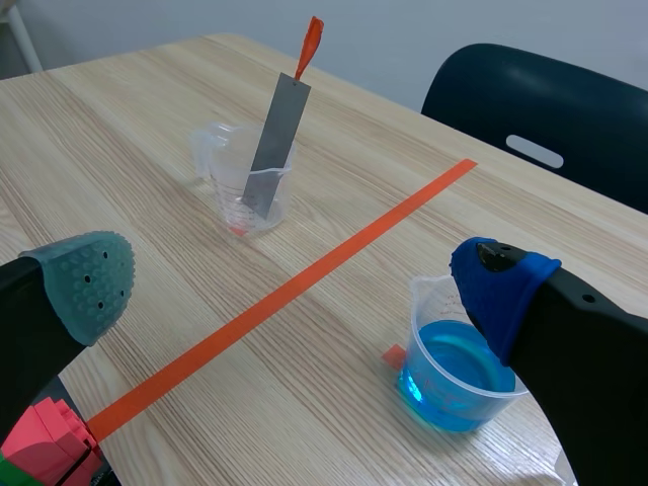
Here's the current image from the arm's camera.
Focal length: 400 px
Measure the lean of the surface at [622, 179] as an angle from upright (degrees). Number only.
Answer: 9
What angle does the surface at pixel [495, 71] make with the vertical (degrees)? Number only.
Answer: 19
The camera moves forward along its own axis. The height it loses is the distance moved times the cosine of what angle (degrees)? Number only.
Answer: 45
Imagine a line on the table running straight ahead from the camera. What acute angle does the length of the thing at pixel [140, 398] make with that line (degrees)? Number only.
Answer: 42
